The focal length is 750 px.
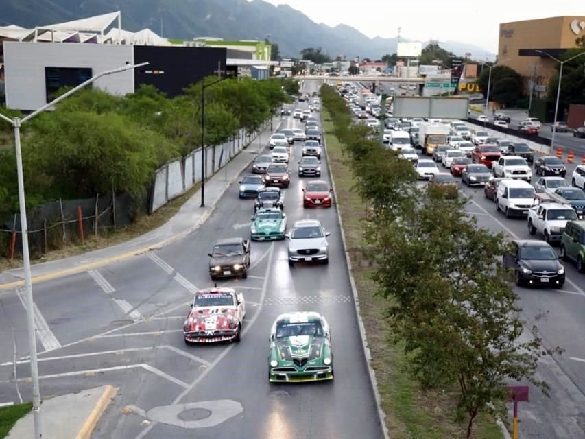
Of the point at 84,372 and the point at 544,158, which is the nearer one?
the point at 84,372

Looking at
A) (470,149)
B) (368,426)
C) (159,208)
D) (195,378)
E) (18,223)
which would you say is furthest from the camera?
(470,149)

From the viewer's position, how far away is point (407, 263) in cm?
1530

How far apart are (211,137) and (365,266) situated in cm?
2810

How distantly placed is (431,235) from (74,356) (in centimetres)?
970

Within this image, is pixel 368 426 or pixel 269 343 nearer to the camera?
pixel 368 426

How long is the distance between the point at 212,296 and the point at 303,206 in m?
21.2

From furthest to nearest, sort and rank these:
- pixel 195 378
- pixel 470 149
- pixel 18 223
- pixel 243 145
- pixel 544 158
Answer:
pixel 243 145
pixel 470 149
pixel 544 158
pixel 18 223
pixel 195 378

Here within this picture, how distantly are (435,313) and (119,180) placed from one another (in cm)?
2285

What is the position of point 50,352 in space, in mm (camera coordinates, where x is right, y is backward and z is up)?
(-6343, -19674, -3477)

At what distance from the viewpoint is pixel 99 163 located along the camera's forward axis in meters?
32.6

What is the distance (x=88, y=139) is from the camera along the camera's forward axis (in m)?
31.9

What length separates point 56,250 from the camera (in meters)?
30.6

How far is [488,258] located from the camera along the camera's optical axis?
50.4ft

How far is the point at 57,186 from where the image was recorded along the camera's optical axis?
33.3m

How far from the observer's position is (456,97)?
45941 mm

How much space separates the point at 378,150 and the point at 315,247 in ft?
32.5

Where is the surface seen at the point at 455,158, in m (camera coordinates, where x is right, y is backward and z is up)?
(11.62, -53.74, 4.37)

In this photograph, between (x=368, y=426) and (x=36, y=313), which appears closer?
(x=368, y=426)

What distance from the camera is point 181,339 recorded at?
67.2ft

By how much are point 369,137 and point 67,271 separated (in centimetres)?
2710

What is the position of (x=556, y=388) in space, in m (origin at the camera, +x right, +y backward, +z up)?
(5.77, -16.51, -3.69)

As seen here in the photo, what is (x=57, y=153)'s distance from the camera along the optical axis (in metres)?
32.0
